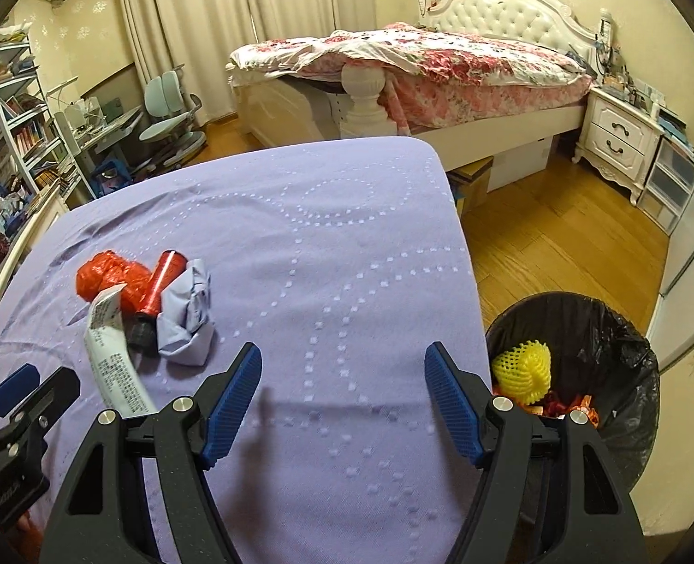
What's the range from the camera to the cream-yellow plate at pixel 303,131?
Not visible

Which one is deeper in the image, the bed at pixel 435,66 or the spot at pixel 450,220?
The bed at pixel 435,66

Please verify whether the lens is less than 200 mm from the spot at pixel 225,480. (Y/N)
Y

